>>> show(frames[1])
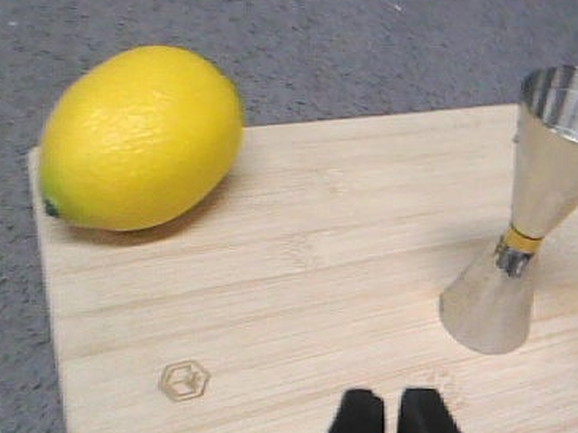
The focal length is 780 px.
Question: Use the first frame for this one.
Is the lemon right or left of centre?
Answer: left

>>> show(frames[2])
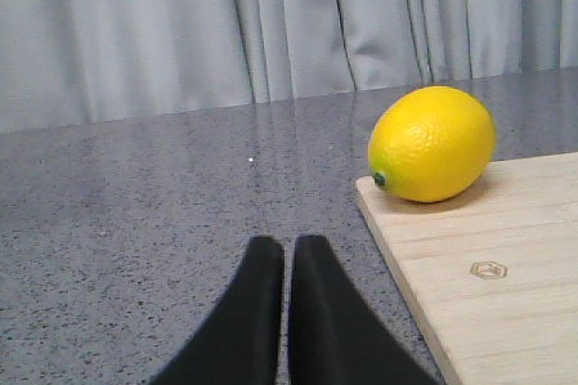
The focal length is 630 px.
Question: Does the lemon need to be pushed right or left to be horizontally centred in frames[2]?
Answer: left

